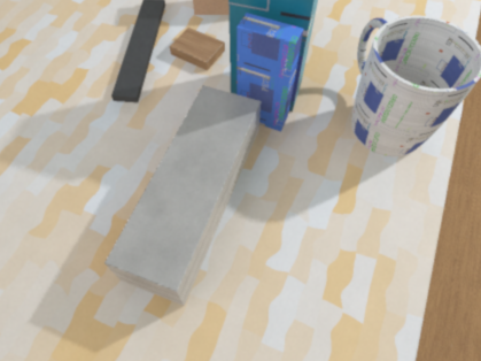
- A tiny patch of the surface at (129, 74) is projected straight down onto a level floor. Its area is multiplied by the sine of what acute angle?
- 90 degrees
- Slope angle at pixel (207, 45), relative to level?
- 0 degrees
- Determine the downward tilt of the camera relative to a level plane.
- 61 degrees
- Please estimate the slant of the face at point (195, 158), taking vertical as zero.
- 90 degrees
